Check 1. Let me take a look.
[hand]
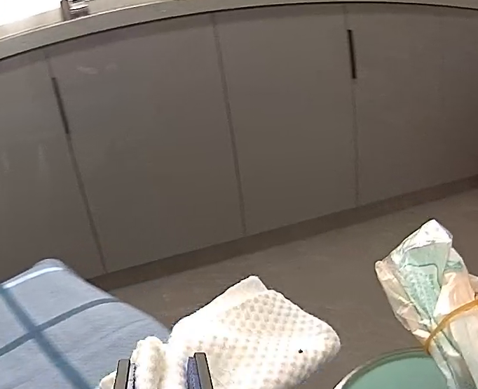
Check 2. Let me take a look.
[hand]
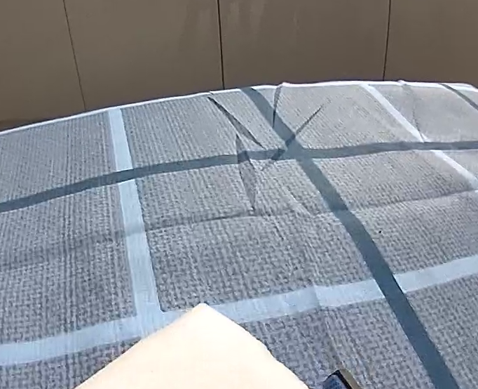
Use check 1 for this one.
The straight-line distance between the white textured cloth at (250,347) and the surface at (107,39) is 99.8 centimetres.
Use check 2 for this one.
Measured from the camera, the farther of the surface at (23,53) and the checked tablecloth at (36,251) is the surface at (23,53).
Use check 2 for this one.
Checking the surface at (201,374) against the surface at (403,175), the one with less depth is the surface at (201,374).
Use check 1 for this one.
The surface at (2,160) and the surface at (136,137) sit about 35.0 centimetres from each other.
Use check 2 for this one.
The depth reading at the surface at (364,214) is 22.0 centimetres.
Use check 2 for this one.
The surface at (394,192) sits 23.8 centimetres from the camera.
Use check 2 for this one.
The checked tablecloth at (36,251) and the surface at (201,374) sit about 12.4 centimetres from each other.
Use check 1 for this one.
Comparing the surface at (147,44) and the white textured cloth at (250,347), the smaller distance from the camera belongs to the white textured cloth at (250,347).
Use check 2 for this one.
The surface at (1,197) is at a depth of 23.1 centimetres.
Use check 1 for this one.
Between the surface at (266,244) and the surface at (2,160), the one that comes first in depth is the surface at (2,160).
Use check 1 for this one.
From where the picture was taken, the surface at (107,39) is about 98.4 centimetres away.
